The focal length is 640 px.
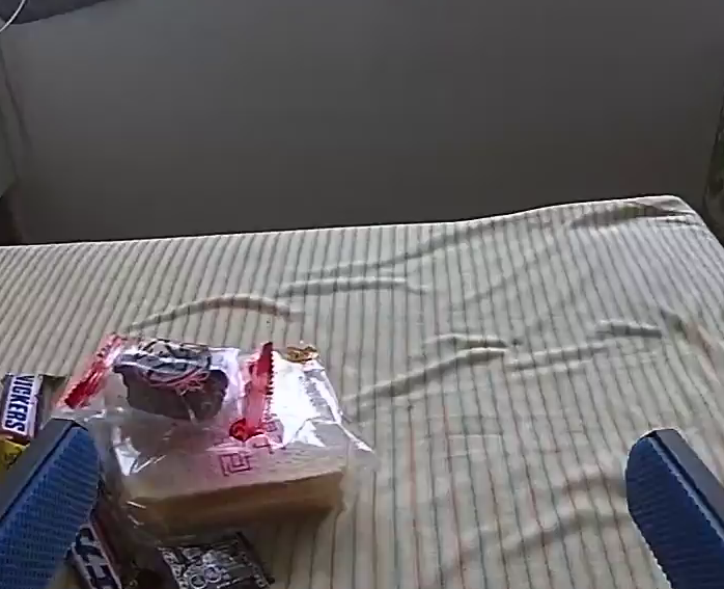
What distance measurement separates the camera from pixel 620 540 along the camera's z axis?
0.258 meters

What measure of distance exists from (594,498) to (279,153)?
698mm

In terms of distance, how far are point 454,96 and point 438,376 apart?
1.878 feet

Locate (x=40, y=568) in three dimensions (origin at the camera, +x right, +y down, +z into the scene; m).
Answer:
(-0.047, 0.042, 0.081)

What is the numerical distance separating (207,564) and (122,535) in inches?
1.49

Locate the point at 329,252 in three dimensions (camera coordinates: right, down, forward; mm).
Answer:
(-23, -30, 458)

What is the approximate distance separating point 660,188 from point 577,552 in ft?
2.675

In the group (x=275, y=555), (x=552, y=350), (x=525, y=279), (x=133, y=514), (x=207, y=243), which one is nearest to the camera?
(x=133, y=514)

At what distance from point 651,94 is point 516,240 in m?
0.542

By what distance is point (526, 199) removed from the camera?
92.0cm

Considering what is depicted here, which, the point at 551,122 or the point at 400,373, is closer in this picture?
the point at 400,373

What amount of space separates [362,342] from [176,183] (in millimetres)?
610

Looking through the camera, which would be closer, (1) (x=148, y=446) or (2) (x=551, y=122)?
(1) (x=148, y=446)

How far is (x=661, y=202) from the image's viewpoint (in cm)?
49.1

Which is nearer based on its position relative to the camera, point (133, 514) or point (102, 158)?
point (133, 514)

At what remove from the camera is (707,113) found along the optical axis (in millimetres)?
851

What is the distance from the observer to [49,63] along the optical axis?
791 millimetres

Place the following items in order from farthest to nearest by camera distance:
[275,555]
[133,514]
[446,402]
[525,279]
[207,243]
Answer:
[207,243], [525,279], [446,402], [275,555], [133,514]

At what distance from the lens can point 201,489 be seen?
9.67 inches

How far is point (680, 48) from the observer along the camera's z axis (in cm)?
78.9

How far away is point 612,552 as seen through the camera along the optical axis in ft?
0.832

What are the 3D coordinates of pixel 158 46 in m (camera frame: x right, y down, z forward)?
(-0.275, -0.330, 0.781)

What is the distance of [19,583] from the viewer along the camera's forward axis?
0.074 m
